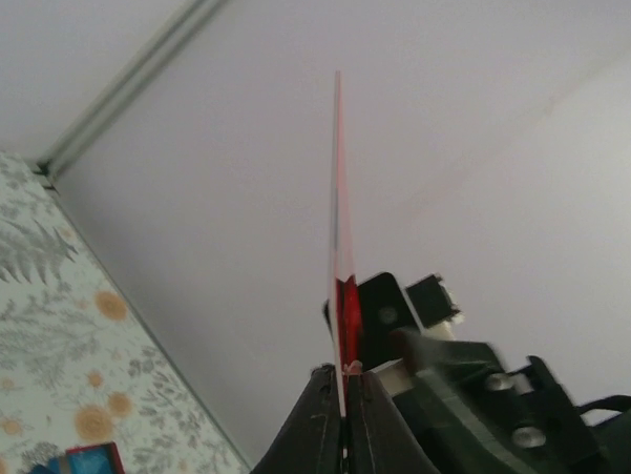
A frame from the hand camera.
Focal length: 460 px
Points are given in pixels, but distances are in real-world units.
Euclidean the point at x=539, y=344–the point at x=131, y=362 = 50.3 centimetres.
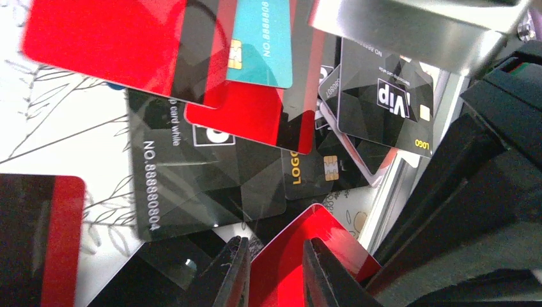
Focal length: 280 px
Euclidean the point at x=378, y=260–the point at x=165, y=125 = 8.9 centimetres.
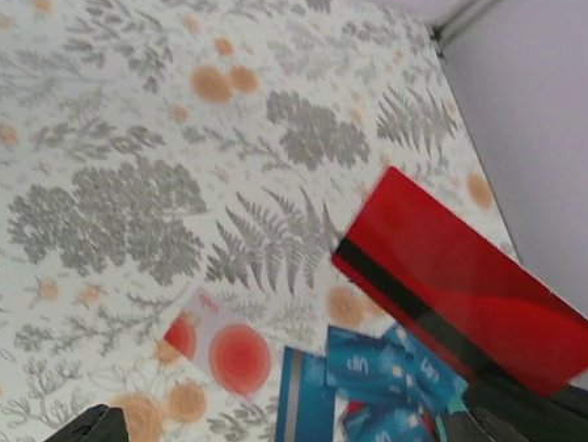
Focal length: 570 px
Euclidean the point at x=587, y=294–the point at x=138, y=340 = 56.3 centimetres.
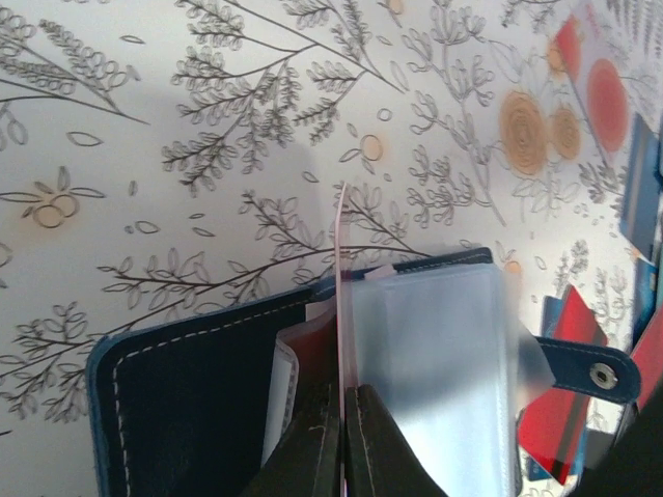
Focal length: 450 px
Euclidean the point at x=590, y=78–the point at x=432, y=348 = 20.2 centimetres.
